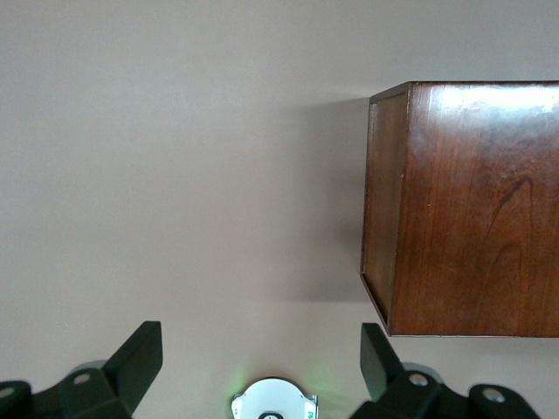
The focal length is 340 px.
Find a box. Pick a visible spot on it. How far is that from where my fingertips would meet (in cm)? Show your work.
Where the fingertips would meet: at (261, 341), depth ≈ 16.4 cm
Box: at (462, 209), depth ≈ 43.6 cm
Forward = object depth − fingertip depth = 43.6 − 16.4 = 27.2 cm
Right of the fingertips ≈ 24.4 cm
Down from the fingertips ≈ -6.7 cm
Straight-line distance = √(forward² + right² + down²) = √(27.2² + 24.4² + (-6.7)²) = 37.1 cm
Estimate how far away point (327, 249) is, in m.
0.677
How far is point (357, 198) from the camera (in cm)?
65.1
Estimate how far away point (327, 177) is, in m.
0.643
